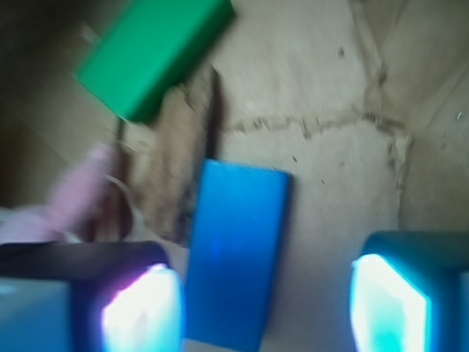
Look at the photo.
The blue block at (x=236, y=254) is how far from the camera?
The depth is 10.2 cm.
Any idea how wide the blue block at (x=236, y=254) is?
Close to 3.0 cm.
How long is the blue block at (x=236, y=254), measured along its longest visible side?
I'd guess 6.1 cm.
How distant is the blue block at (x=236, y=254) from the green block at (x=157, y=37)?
Estimated: 8.3 cm.
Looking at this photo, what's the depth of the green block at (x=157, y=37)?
About 11.3 cm.
